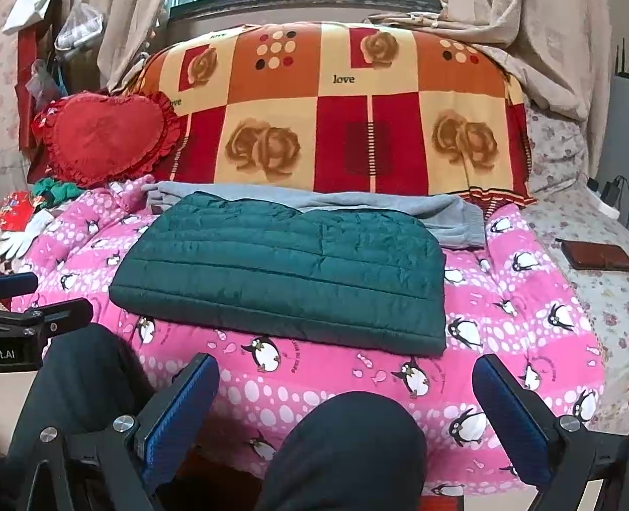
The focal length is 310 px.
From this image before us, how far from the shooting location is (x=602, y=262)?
0.395 metres

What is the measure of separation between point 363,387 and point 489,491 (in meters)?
0.263

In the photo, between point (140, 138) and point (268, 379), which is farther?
point (140, 138)

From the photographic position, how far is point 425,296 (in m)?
0.350

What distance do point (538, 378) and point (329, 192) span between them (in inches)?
23.40

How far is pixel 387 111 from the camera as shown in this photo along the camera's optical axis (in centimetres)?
71.1

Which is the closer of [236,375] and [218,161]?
[236,375]

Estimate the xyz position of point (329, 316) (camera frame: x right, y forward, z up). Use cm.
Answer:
(1.6, 33.4, -6.6)

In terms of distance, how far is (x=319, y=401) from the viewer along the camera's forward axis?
336 millimetres

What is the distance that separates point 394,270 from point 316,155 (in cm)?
46.8

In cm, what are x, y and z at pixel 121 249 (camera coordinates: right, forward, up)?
(-40.5, 56.1, 1.7)

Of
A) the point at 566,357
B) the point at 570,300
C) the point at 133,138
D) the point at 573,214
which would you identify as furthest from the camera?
the point at 133,138

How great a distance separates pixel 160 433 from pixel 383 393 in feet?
1.017

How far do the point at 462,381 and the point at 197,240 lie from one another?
1.301 feet

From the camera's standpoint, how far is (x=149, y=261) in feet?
1.279

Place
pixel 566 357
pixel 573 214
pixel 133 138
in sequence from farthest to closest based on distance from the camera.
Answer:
pixel 133 138
pixel 573 214
pixel 566 357

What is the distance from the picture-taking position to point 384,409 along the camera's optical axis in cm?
26.5

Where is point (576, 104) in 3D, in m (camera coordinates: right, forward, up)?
(0.773, 0.599, 0.474)

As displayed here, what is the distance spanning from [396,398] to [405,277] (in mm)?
147

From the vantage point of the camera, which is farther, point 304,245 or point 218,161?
point 218,161

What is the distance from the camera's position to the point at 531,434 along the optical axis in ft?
0.198

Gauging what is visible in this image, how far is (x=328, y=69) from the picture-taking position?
0.723 meters

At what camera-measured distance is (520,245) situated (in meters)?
0.495
